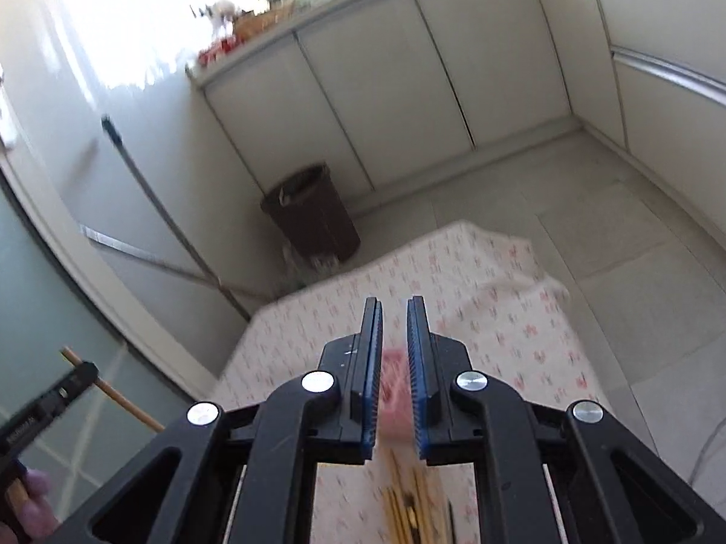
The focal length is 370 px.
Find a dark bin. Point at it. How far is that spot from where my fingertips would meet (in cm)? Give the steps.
Where the fingertips would meet: at (397, 321), depth ≈ 12.9 cm
Dark bin: at (305, 205), depth ≈ 109.7 cm
Ahead = object depth - fingertip depth = 109.7 - 12.9 = 96.8 cm
Right of the fingertips ≈ -26.9 cm
Down from the fingertips ≈ -7.8 cm
Distance = √(ahead² + right² + down²) = √(96.8² + (-26.9)² + (-7.8)²) = 100.8 cm
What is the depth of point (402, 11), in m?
1.056
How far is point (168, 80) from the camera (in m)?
0.988
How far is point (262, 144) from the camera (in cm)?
127.9
